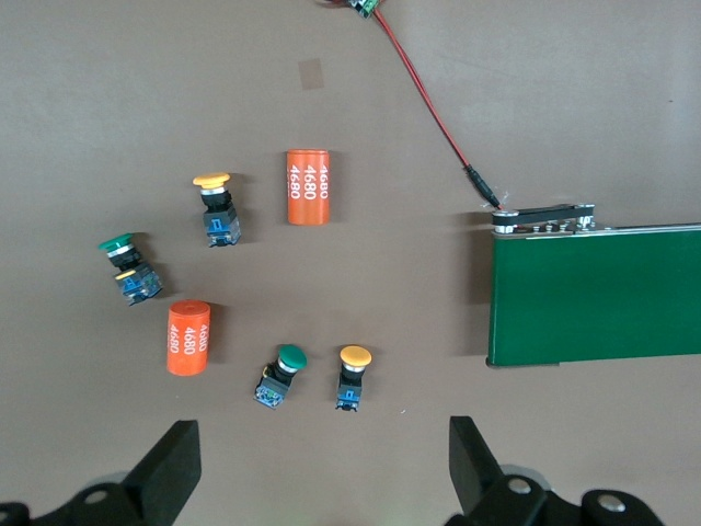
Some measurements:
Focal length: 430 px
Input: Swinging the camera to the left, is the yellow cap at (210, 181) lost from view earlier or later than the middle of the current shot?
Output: later
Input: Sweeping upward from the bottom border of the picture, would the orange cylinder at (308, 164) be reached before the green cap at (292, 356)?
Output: no
